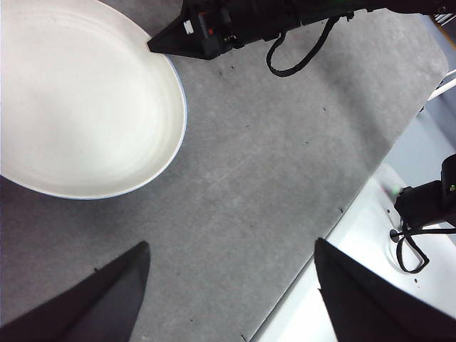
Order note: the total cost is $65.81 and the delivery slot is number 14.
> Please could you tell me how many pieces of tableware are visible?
There is one piece of tableware visible.
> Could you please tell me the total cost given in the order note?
The total cost is $65.81.
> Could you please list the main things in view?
In view are a white plate, a grey speckled surface, black mechanical parts with cables, and two blurry dark shapes at the bottom edge.
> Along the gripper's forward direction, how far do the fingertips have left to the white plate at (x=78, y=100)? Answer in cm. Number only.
19.6
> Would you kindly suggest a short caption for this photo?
A white plate rests on a grey tabletop with black robotic parts nearby.
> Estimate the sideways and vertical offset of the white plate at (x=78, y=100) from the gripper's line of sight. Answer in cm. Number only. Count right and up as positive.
-14.2, +2.8
